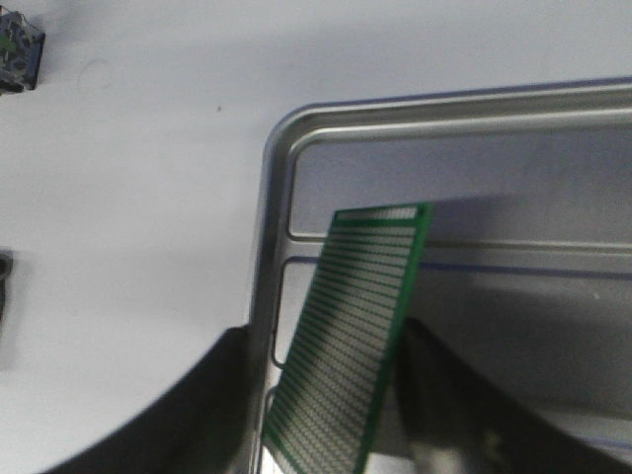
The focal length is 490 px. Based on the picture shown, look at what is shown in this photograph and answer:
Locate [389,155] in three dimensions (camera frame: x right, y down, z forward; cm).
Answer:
(2.7, -2.5, 17.1)

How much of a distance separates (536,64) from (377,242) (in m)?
0.088

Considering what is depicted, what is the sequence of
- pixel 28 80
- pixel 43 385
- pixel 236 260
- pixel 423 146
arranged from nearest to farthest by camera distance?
pixel 423 146, pixel 236 260, pixel 43 385, pixel 28 80

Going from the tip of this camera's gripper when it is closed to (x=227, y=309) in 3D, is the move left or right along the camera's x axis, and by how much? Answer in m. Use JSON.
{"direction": "left", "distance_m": 0.035}

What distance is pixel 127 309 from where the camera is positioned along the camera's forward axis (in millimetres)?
201

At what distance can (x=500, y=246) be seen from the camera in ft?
0.496

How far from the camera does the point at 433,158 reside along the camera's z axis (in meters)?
0.165

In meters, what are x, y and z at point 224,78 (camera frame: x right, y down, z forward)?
(-0.038, -0.063, 0.209)

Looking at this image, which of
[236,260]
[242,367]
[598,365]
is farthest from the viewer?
[236,260]

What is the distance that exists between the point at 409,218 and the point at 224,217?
96mm

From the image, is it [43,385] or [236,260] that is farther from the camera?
[43,385]

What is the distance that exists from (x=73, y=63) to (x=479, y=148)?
20.2 cm

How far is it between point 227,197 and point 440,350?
4.76 inches

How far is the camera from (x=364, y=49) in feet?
0.612

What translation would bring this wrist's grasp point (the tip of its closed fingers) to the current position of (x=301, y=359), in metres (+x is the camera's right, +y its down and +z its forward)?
(-0.006, 0.005, 0.018)

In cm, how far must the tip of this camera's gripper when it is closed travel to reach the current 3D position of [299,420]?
1.9

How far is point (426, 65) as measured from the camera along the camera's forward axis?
0.176 meters

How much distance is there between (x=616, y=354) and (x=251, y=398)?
0.328ft

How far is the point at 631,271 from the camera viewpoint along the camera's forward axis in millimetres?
138

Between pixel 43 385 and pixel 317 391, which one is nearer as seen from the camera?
pixel 317 391

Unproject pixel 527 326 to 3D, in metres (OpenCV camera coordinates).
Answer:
(0.063, 0.030, 0.144)

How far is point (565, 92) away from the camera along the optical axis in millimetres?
145

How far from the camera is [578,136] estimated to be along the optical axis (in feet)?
0.491

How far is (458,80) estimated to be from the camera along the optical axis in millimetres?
170

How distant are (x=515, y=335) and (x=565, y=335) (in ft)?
0.043

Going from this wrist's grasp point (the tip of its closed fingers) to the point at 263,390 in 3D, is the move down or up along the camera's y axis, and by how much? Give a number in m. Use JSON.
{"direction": "down", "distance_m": 0.025}

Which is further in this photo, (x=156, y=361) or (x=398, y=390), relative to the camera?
(x=156, y=361)
